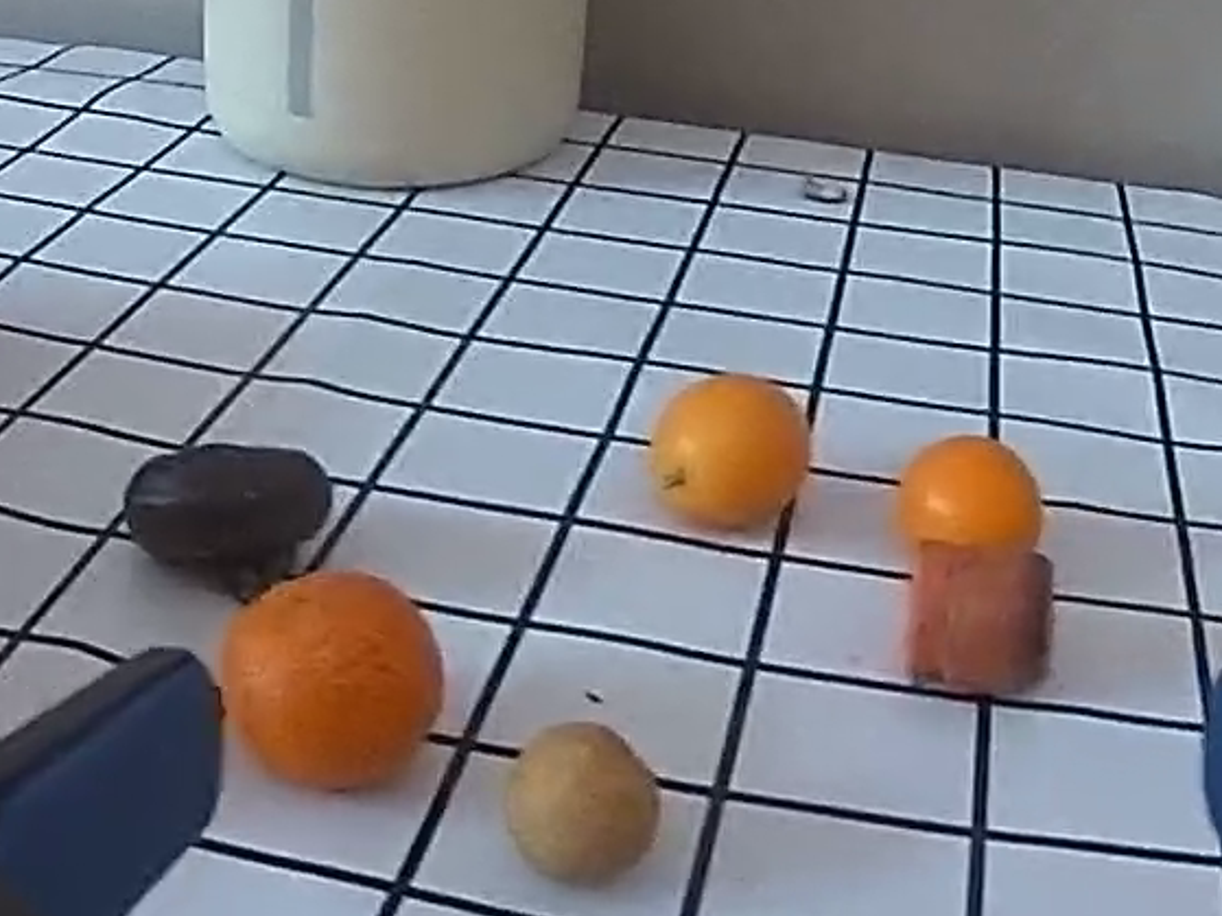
**Question:** Reading the image from its top edge downward, does the dark fruit near (232,519) come before the orange fruit near (329,667)?
**Answer:** Yes

**Question:** If this photo were flipped top-to-bottom, on which side of centre would the orange fruit near (329,667) be: right or left?
**Answer:** Left

**Question:** If you stood in front of the camera facing into its lens, which hand would be on the side of the dark fruit near (232,519): left or right?
**Answer:** Right

